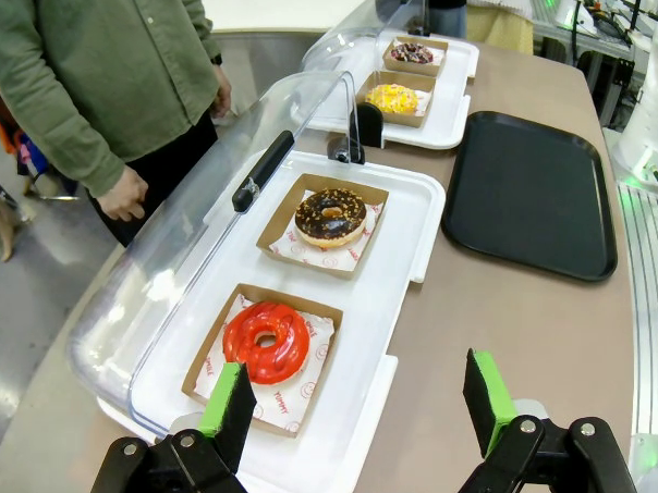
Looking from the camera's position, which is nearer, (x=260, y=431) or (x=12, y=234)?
(x=260, y=431)

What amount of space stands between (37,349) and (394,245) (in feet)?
5.90

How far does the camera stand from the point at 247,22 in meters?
1.14

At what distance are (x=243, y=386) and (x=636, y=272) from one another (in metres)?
0.75

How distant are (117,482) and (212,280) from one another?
424 mm

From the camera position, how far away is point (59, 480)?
107.7 cm

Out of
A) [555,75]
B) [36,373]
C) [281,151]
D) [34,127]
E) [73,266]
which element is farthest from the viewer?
[73,266]

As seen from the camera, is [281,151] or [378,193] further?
[378,193]

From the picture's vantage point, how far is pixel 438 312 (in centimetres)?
44.3

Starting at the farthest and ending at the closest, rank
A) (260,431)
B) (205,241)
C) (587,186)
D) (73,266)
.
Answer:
(73,266) → (587,186) → (260,431) → (205,241)

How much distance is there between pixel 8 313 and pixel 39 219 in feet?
2.17

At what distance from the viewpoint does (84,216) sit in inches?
76.02

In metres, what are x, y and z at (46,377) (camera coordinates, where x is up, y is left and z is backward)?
(-0.578, 1.252, -1.365)

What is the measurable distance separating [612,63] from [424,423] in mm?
2113

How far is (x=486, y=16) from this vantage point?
5.091ft

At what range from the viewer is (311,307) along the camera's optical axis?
428 mm

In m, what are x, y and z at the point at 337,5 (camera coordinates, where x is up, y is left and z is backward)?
(0.813, -0.028, -1.165)

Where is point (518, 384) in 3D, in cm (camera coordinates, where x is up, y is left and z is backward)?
(-15.0, -20.6, -37.8)

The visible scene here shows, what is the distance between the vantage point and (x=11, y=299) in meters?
1.63

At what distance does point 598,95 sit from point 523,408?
2.38 m

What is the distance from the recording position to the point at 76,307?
1579mm

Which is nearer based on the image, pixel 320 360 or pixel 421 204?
pixel 320 360

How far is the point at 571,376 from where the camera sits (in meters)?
0.37
